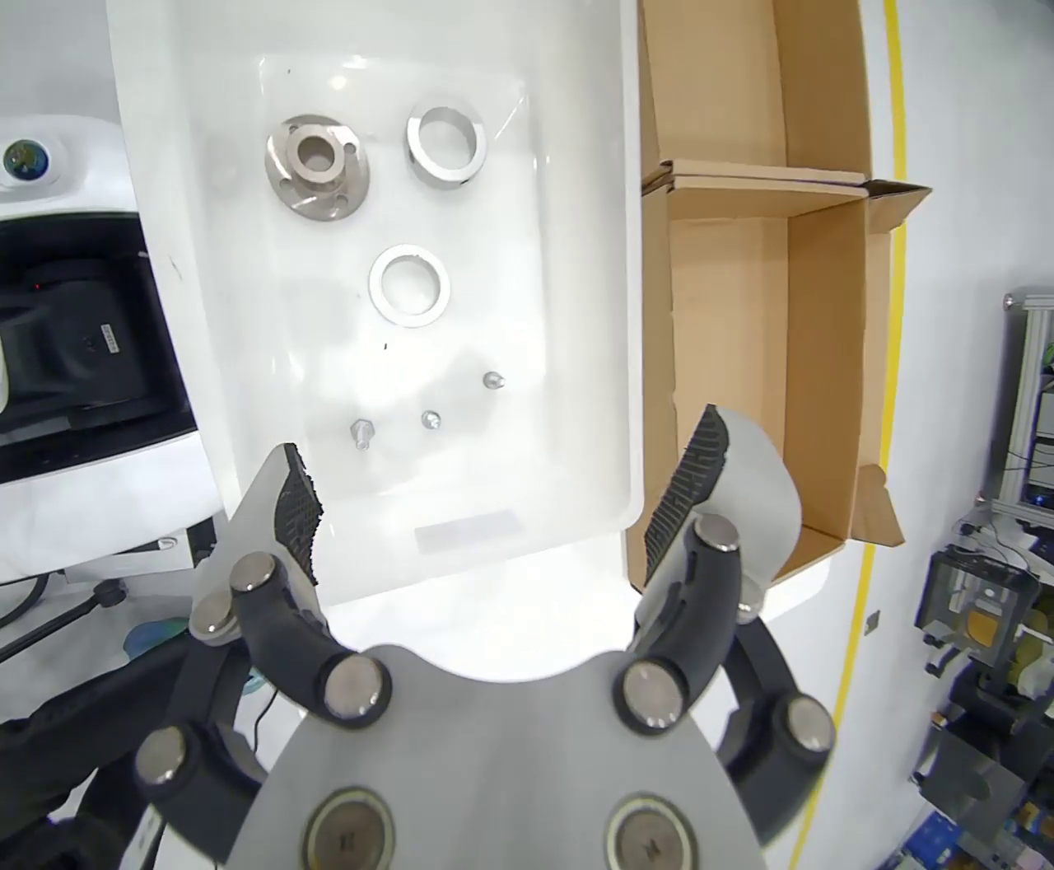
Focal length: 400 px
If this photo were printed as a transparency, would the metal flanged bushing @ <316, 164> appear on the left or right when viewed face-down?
Right.

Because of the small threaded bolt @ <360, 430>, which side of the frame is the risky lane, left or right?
Left.

